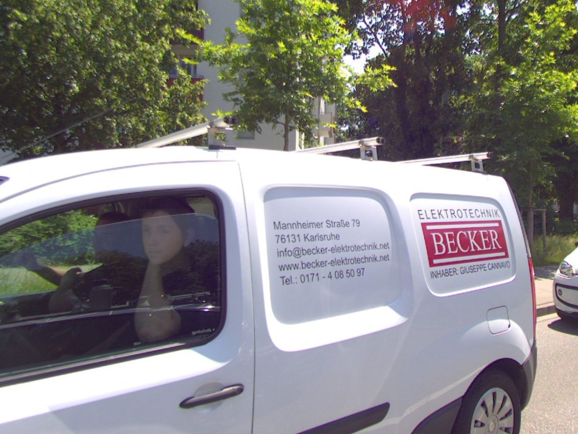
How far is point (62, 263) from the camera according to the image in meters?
2.99

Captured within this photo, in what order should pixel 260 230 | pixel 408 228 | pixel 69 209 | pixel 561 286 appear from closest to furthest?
pixel 69 209
pixel 260 230
pixel 408 228
pixel 561 286

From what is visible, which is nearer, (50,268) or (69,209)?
(69,209)

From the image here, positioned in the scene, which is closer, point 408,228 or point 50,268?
point 408,228

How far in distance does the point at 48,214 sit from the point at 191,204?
24.4 inches

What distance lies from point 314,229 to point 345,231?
0.14m

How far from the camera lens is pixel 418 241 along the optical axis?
253cm

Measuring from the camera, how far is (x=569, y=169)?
2294cm

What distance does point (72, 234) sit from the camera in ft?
5.51

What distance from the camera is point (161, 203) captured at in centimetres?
207

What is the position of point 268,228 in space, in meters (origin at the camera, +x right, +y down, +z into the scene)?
(-0.08, 0.04, 2.04)

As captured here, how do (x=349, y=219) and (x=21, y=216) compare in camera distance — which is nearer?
(x=21, y=216)

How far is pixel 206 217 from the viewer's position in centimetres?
204

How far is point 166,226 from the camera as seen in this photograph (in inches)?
79.9

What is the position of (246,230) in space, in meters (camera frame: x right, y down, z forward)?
(-0.16, 0.05, 1.92)

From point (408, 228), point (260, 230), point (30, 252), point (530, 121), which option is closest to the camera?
point (260, 230)

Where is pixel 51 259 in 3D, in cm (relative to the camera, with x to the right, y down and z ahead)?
(-126, 21, 286)

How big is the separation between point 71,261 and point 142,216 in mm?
1357

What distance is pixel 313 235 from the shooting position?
218 cm

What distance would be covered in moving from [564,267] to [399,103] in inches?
403

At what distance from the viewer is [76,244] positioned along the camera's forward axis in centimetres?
172

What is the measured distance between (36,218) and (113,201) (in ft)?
0.78

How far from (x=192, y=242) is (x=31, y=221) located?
1.98ft
